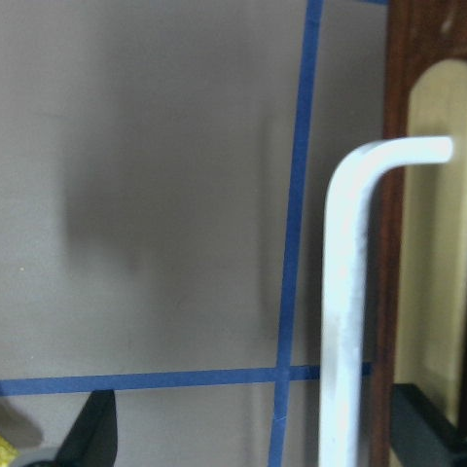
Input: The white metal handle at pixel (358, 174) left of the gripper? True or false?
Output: false
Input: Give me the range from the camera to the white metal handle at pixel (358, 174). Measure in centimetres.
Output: 12.6
